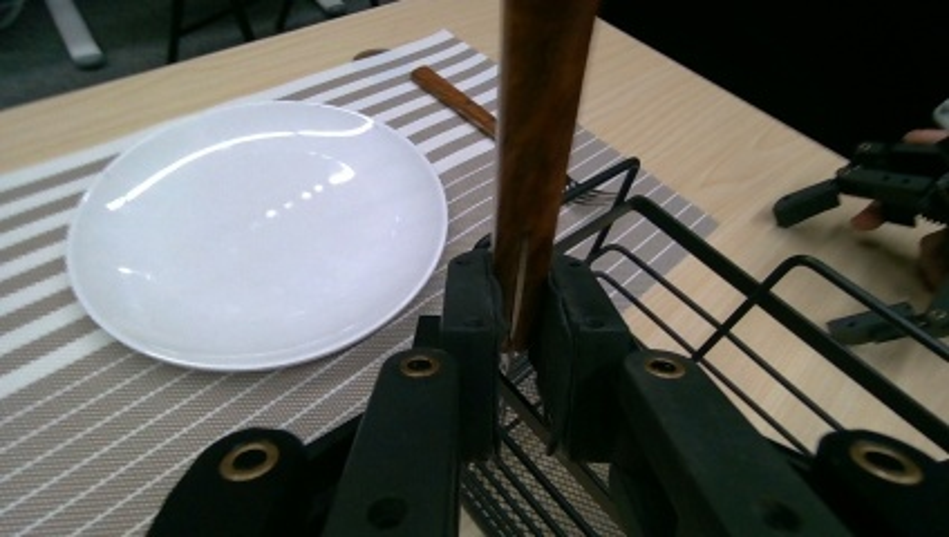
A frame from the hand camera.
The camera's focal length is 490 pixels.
> How wide is the white plate near (x=256, y=224) from the gripper's point of view in cm? Just the number.
19.6
